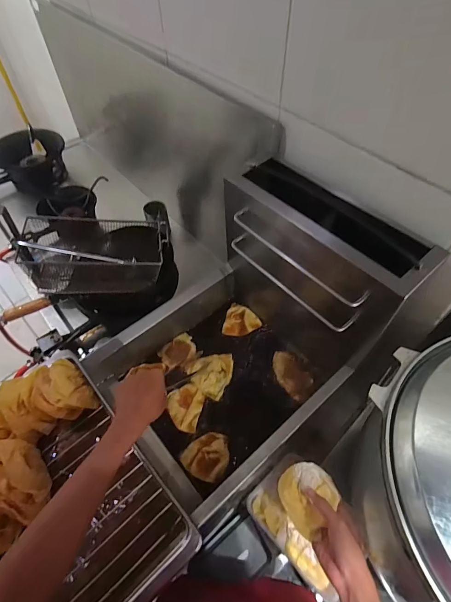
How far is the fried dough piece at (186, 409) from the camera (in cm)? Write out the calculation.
Edge pixels: (187, 383), (187, 433)
Physical span ≈ 11.4 cm
Span in pixels = 433 − 383 = 50 px
Focal length ≈ 340 px
Depth = focal length × physical span / span in pixels = 340 × 11.4 / 50 = 77.5 cm
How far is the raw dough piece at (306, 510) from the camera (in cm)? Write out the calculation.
Edge pixels: (325, 471), (289, 519)
Physical span ≈ 9.3 cm
Span in pixels = √((325 − 289)² + (519 − 471)²) = 60 px
Depth = focal length × physical span / span in pixels = 340 × 9.3 / 60 = 52.7 cm
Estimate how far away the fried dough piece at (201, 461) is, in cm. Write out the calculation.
Edge pixels: (209, 432), (209, 483)
Physical span ≈ 10.7 cm
Span in pixels = 483 − 432 = 51 px
Depth = focal length × physical span / span in pixels = 340 × 10.7 / 51 = 71.3 cm
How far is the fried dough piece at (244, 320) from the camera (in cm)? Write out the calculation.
Edge pixels: (222, 325), (262, 325)
Physical span ≈ 10.6 cm
Span in pixels = 262 − 222 = 40 px
Depth = focal length × physical span / span in pixels = 340 × 10.6 / 40 = 90.1 cm
